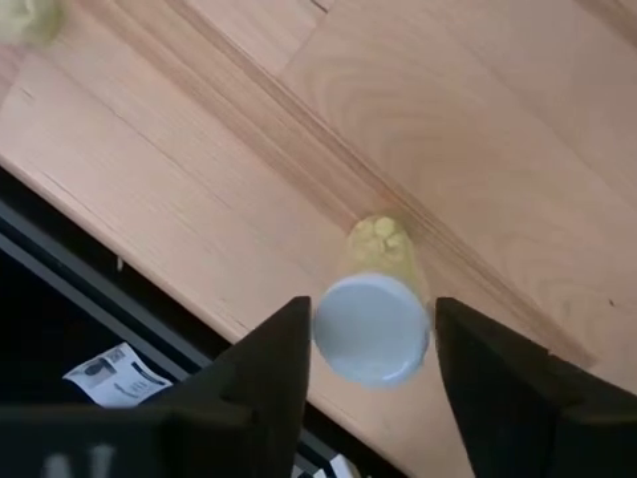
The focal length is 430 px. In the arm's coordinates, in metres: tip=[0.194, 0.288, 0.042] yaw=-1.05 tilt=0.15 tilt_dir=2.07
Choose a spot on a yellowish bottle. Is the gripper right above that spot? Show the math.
Yellowish bottle: at (19, 21)
Spot straight below the gripper: (379, 312)
Offset right in the picture ≈ -0.121 m
Offset up in the picture ≈ 0.073 m
Picture right, in the arm's axes = (cos(yaw), sin(yaw)) = (cos(-1.05), sin(-1.05)) = (0.498, -0.867)
Picture up, in the arm's axes = (-sin(yaw), cos(yaw)) = (0.867, 0.498)
Move = offset right * picture right + offset up * picture up = -0.121 * (0.498, -0.867) + 0.073 * (0.867, 0.498) = (0.003, 0.141) m
New position = tip + move = (0.194, 0.288) + (0.003, 0.141) = (0.197, 0.429) m
Length of the move = sqrt(0.003^2 + 0.141^2) = 0.141 m
Lined up (within 0.02 m)? 0.141 >= 0.02, so no
